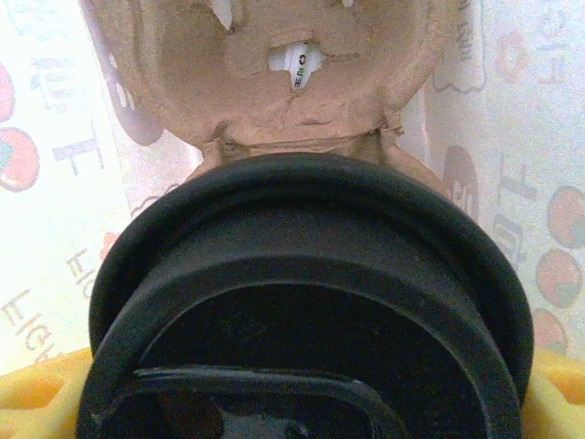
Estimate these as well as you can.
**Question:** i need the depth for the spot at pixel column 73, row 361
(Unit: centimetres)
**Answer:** roughly 7.6 centimetres

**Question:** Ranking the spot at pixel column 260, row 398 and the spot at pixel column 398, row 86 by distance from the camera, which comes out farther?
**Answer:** the spot at pixel column 398, row 86

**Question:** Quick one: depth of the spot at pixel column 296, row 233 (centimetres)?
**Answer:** roughly 5.9 centimetres

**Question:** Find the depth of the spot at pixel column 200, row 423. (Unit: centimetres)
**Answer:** roughly 7.2 centimetres

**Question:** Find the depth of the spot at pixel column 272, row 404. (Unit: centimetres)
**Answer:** roughly 6.9 centimetres

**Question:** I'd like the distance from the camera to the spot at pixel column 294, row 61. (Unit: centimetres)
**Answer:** roughly 15.2 centimetres

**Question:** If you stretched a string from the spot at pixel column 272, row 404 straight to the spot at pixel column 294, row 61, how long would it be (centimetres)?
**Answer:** roughly 13.3 centimetres

